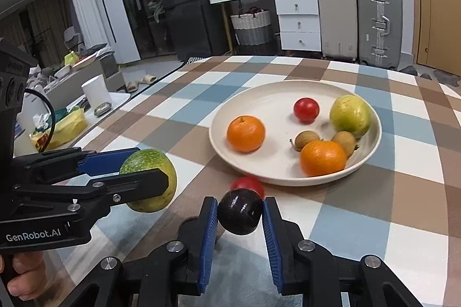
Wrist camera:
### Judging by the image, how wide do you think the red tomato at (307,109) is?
31 millimeters

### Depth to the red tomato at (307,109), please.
251 millimeters

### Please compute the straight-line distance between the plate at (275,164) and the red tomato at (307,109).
83 millimeters

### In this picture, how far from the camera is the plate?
221 millimeters

